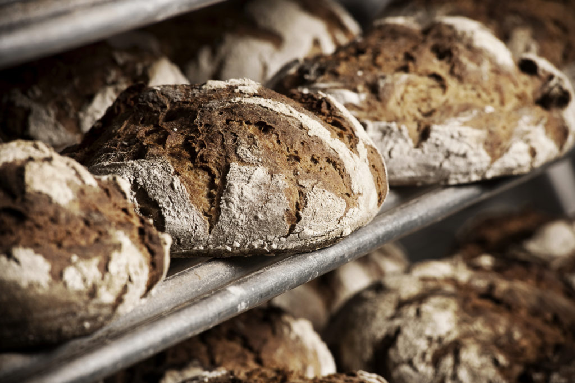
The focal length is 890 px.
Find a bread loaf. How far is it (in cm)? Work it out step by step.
Pixel: (240, 167)
Opposite edges: (69, 151), (384, 190)
Apparent span = sqrt((384 - 69)**2 + (190 - 151)**2) = 317 px
True span ~ 24.0 cm
Distance = focal length * true span / apparent span = 890 * 24.0 / 317 = 67.4 cm
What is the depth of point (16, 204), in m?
0.564
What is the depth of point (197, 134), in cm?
66.6
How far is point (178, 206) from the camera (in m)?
0.652
